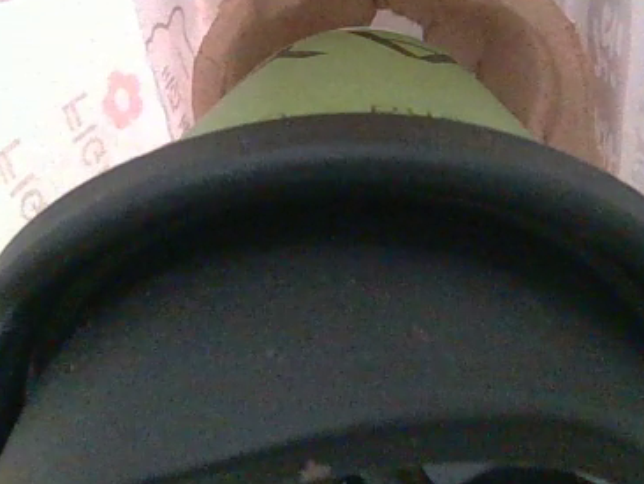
Determine whether the takeout coffee @ x=351, y=344 is positioned at a distance of less than 4 centimeters from the camera.
No.
Give me the range from the camera to the point at x=67, y=208.
The camera is 6.8 centimeters from the point at x=67, y=208.
please estimate depth for the point at x=521, y=67
About 20.6 centimeters from the camera.
i need the depth for the point at x=375, y=328
The depth is 6.1 centimeters.
what is distance of the point at x=539, y=286 to the camera
The camera is 6.5 centimeters from the point at x=539, y=286.
Report the depth value at the point at x=609, y=257.
It's about 6.7 centimeters away.
how far away is the point at x=30, y=293 from the camera in this shot
Looks like 6.9 centimeters.
From the camera's point of view, is the point at x=384, y=268 more than 9 centimeters away?
No.
